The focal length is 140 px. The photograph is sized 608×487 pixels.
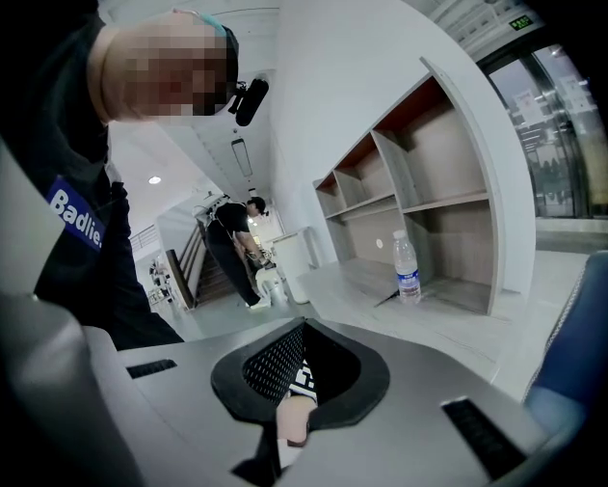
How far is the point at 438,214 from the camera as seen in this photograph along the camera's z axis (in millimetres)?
356

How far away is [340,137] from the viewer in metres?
0.669

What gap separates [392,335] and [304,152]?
4.552 feet

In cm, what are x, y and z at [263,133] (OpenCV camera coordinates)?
(-68.3, -184.4, 207.4)

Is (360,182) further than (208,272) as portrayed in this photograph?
No

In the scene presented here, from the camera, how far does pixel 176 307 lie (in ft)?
7.546

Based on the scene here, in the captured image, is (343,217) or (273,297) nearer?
(343,217)

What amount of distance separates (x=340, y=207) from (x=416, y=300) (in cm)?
71.0

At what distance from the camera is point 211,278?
3.089 m

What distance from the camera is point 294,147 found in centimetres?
134.4

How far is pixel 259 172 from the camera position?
332.7cm

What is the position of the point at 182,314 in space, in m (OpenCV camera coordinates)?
(-2.314, 1.343, 2.136)

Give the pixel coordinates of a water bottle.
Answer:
(406, 268)

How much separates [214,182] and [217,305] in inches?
92.79

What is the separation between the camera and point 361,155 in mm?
541

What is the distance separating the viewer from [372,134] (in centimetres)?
35.3

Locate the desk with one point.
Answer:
(449, 315)

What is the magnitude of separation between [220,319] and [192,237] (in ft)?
9.119

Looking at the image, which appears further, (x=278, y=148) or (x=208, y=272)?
(x=208, y=272)
